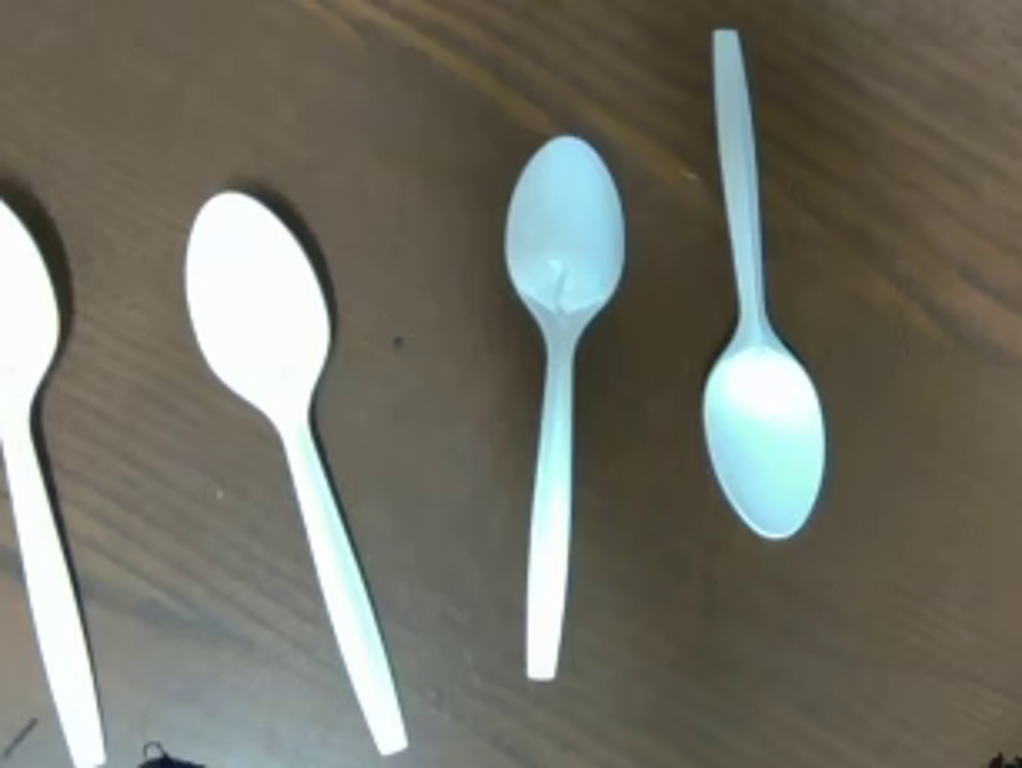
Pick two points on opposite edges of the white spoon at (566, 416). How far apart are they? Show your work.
True span ≈ 14.3 cm
Edge pixels: (566, 138), (566, 592)
Span in pixels = 592 - 138 = 454 px
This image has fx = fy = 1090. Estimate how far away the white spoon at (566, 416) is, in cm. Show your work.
Depth = focal length · true span / span in pixels = 1090 · 14.3 / 454 = 34.3 cm
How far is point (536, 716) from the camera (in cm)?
32.4
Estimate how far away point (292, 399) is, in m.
0.322
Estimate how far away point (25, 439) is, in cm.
31.2
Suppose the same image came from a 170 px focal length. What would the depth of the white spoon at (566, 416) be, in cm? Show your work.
Depth = focal length · true span / span in pixels = 170 · 14.3 / 454 = 5.4 cm
